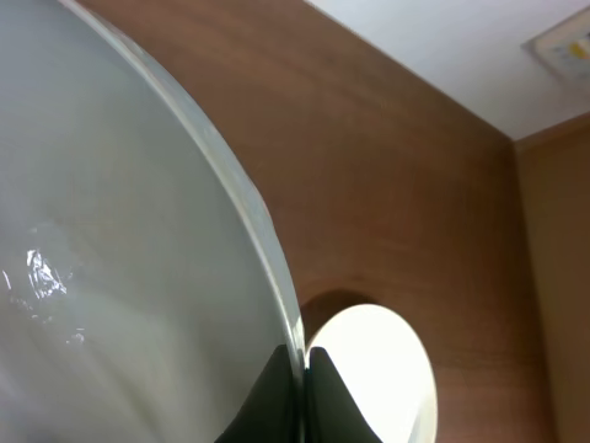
Give the depth of the surface at column 243, row 33 relative to the camera. Answer in cm. Close to 42.5 centimetres.
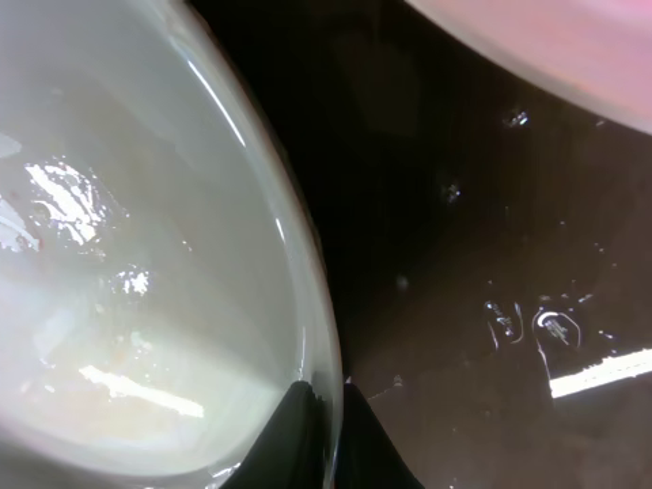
Give the depth of the surface at column 336, row 290 relative to the camera. Answer in cm. Close to 9.8 centimetres.
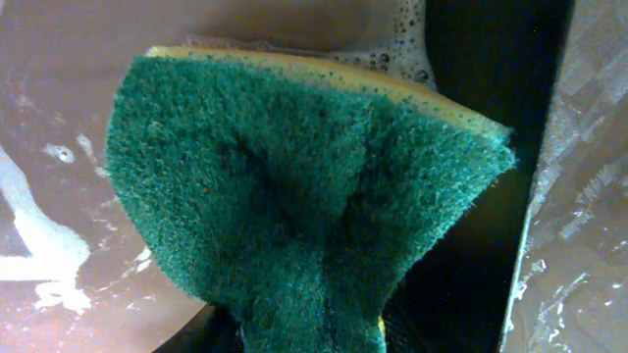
Give the depth of the surface at column 289, row 38 relative to the camera. Answer in cm. Close to 8.0 centimetres.
